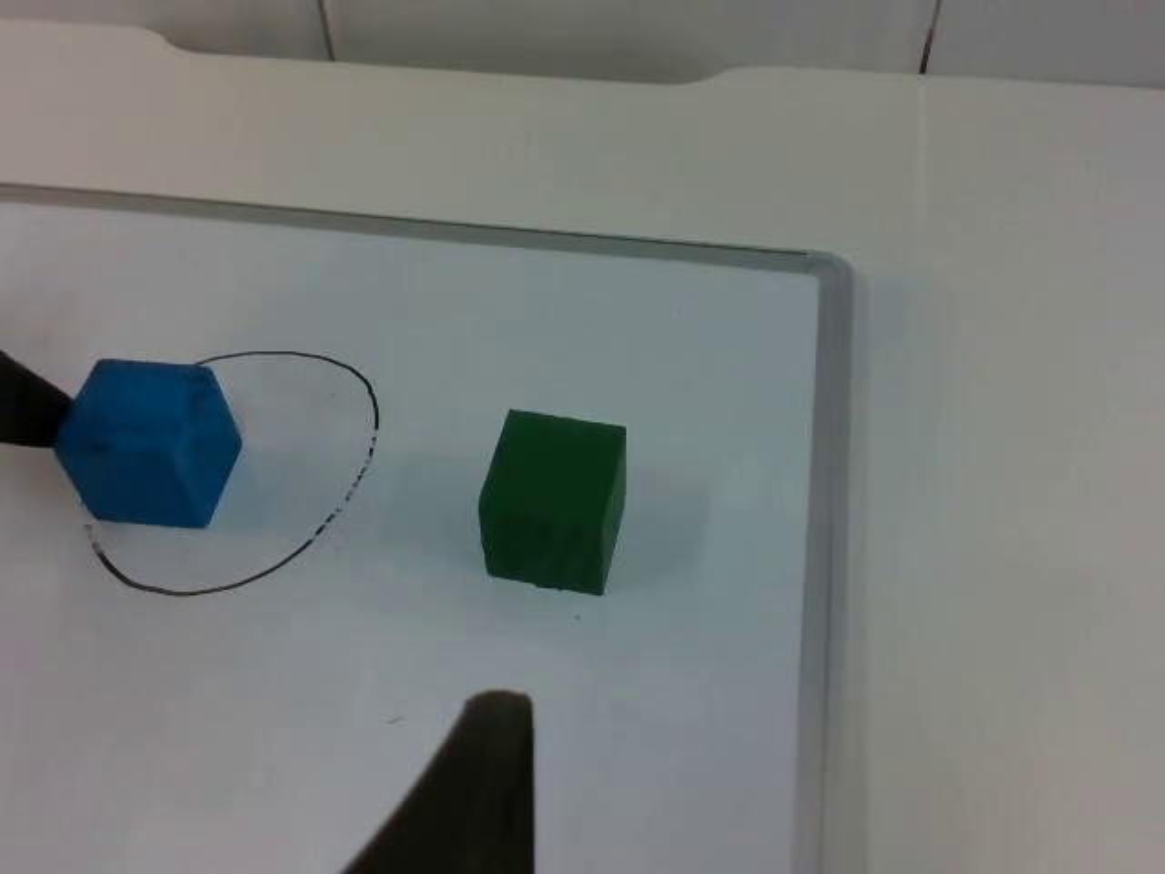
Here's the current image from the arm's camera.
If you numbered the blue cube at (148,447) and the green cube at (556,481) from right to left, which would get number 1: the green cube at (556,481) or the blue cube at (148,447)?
the green cube
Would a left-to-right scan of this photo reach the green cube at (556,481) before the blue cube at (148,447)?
no
